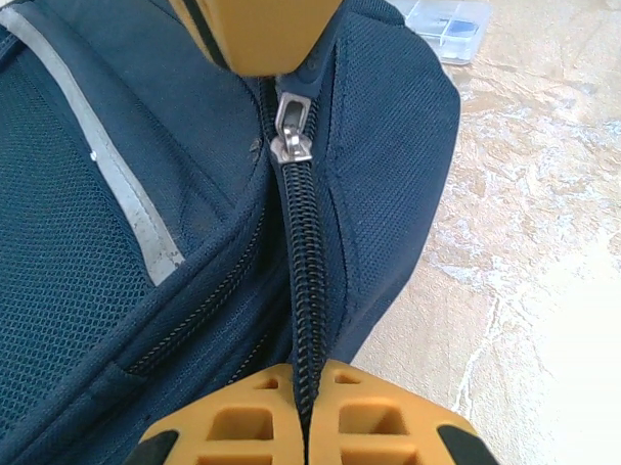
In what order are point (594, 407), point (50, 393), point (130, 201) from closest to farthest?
point (50, 393) → point (130, 201) → point (594, 407)

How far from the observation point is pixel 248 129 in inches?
4.35

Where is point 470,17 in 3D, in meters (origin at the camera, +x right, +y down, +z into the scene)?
(0.107, -0.144, 0.268)

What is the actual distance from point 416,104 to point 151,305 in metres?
0.089

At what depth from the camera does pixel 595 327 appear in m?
0.152

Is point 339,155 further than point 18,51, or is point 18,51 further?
point 18,51

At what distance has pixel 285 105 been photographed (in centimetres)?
9.0

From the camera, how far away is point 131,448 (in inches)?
3.42

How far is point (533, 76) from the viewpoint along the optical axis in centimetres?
23.0

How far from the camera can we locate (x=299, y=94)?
0.289 ft

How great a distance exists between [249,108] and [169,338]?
0.219ft

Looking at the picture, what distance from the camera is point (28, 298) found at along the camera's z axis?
10.3cm

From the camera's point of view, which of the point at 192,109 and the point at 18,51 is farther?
the point at 18,51

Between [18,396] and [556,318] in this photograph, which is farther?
[556,318]

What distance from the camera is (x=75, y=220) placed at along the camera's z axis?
0.113m

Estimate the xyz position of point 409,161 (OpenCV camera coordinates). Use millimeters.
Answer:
(26, -18, 104)

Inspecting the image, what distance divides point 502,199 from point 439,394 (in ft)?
0.315

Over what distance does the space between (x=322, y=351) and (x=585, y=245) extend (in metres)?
0.151

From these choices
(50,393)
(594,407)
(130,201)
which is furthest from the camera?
(594,407)

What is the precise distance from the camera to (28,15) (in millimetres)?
164

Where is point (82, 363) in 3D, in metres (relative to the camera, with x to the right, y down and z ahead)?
(-0.049, 0.028, 0.084)

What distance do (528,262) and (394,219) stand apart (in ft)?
0.349

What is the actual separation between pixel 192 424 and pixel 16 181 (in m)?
0.111
